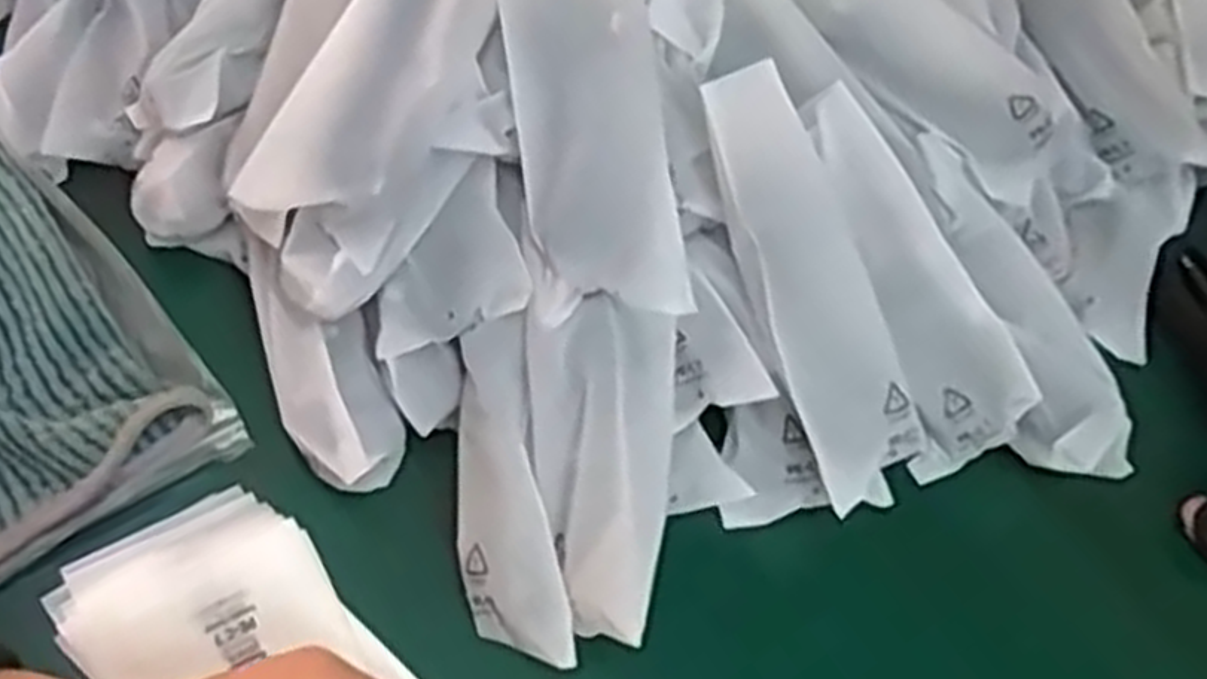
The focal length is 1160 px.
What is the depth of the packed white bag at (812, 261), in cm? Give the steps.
Opposite edges: (728, 76), (891, 502)
Actual size ≈ 16.2 cm
Size in the image = sqrt((891 - 728)^2 + (502 - 76)^2) = 456 px
Distance from the camera = focal length * actual size / size in the image = 1160 * 16.2 / 456 = 41.2 cm
